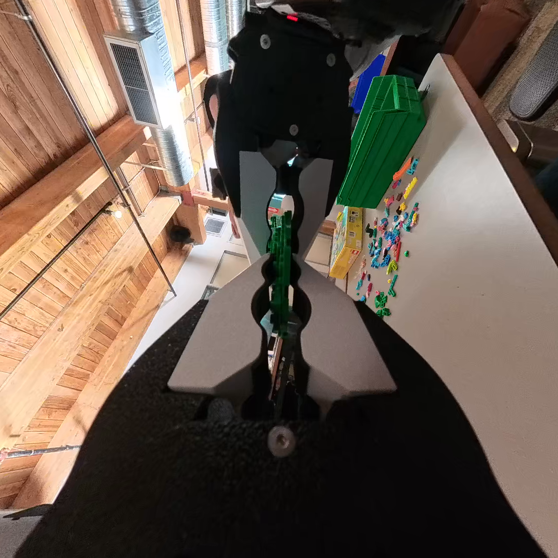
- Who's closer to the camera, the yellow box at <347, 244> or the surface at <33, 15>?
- the yellow box at <347, 244>
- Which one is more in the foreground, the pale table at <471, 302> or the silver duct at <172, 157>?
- the pale table
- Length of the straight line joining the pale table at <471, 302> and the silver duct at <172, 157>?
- 344cm
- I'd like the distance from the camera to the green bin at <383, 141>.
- 59cm
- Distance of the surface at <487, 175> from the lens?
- 32cm
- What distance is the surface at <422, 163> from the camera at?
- 52cm
